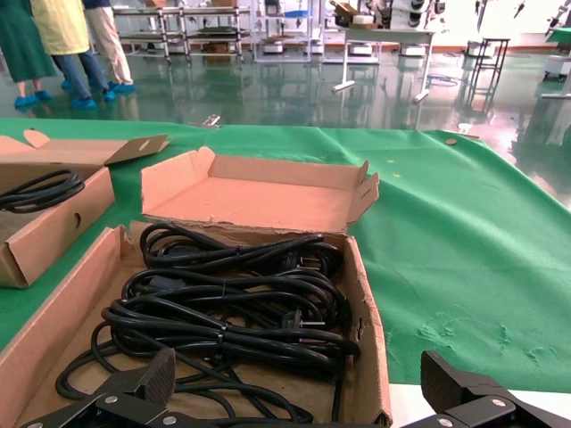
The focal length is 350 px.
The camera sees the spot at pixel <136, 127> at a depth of 0.742 m.
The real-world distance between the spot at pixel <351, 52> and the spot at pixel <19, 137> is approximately 4.763 m.
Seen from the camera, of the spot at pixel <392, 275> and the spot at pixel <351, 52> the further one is the spot at pixel <351, 52>.
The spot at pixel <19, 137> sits 0.687 m from the camera.
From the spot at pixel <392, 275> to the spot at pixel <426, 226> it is 0.107 m.
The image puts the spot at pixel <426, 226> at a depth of 0.424 m.
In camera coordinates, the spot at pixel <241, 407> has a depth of 0.238 m.
